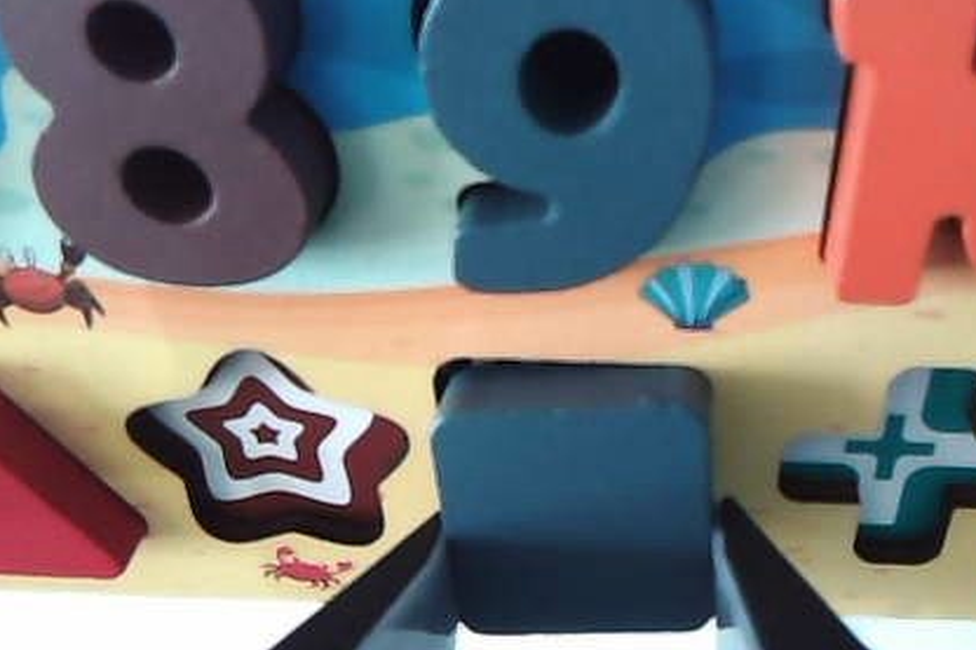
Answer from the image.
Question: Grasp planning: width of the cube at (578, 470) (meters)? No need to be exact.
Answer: 0.03

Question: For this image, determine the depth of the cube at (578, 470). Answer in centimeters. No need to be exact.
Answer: 12

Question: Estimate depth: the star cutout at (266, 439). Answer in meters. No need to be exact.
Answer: 0.14

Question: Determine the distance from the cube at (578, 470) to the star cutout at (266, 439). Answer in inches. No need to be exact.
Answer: 2

